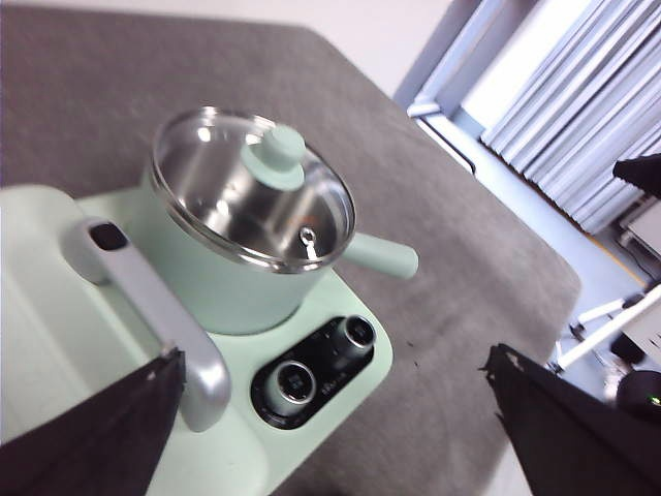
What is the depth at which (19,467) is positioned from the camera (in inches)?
2.87

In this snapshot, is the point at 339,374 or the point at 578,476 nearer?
the point at 578,476

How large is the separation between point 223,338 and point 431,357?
0.27m

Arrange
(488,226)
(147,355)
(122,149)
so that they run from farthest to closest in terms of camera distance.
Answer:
(488,226) > (122,149) > (147,355)

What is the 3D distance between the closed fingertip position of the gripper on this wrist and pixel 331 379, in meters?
0.26

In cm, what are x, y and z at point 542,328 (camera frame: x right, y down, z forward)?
(29.8, 11.7, 68.7)

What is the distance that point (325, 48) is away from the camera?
1000 millimetres

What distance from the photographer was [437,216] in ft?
2.47

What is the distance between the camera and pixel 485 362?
1.877 feet

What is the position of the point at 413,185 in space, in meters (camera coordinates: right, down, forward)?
(0.126, -0.105, 0.784)

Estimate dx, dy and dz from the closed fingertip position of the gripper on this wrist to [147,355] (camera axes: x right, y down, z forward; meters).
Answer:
(-0.113, 0.033, 0.152)

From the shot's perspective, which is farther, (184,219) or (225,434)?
(184,219)

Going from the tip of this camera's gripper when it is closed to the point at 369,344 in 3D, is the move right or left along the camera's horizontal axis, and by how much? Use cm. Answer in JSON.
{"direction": "right", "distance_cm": 2.5}

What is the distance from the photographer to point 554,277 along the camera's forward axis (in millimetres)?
812

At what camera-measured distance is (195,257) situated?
11.84 inches

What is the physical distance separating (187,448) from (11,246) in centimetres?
16.1

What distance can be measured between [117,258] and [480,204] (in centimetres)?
71.8

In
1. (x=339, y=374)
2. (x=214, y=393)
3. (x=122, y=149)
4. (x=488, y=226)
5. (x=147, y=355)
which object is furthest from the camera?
(x=488, y=226)

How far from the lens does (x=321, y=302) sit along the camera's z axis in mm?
424

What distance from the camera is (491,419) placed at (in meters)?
0.51

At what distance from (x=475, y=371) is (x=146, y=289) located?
41.1 cm

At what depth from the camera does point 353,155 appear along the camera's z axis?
2.460 feet

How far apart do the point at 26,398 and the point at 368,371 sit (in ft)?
0.80

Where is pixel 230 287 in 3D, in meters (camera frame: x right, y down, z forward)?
(-0.072, 0.026, 0.313)

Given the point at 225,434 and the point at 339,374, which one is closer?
the point at 225,434

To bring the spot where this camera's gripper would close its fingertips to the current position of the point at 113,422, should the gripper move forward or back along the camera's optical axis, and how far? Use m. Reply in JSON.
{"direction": "back", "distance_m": 0.033}

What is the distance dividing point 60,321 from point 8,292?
0.03m
